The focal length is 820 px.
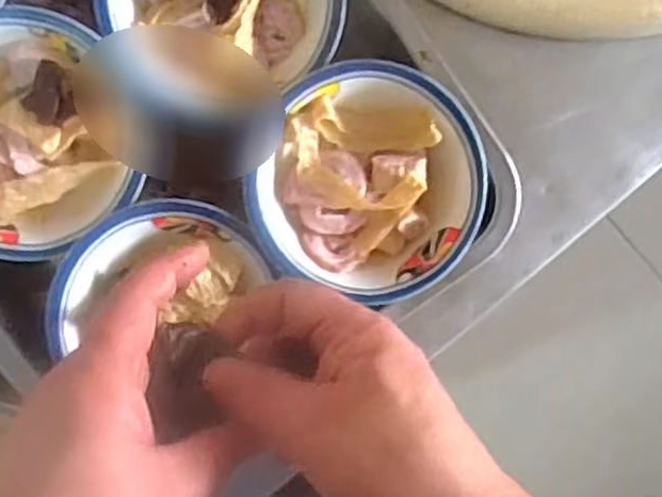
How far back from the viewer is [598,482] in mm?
1293

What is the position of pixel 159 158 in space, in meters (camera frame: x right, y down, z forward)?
(-0.100, -0.052, 0.471)

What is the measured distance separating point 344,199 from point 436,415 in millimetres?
161

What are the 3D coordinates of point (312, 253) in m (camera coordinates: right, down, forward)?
(-0.010, 0.003, 0.454)

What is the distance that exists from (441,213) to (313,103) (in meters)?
0.095

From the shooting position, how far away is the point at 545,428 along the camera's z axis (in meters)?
1.293

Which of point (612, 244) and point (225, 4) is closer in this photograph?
point (225, 4)

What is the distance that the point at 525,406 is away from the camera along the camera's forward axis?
1.288 metres

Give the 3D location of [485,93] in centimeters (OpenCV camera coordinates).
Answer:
(9.3, -9.3, 49.1)

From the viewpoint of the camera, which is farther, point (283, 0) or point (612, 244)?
point (612, 244)

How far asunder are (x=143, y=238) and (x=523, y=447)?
0.993 metres

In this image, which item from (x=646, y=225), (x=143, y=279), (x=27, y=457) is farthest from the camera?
(x=646, y=225)

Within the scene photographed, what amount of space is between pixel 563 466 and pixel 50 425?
3.739ft

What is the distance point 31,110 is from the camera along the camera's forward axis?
16.66 inches

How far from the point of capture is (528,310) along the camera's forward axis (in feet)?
4.181

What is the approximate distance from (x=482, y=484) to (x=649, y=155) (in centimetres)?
28.6

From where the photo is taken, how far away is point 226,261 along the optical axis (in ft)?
1.476

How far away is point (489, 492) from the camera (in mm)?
308

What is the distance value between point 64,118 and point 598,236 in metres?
1.000

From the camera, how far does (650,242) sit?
4.099 ft

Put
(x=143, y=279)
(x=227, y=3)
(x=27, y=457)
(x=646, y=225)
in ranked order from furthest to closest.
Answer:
1. (x=646, y=225)
2. (x=227, y=3)
3. (x=143, y=279)
4. (x=27, y=457)

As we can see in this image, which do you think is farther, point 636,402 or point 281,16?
point 636,402

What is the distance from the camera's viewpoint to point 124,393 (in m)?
0.309
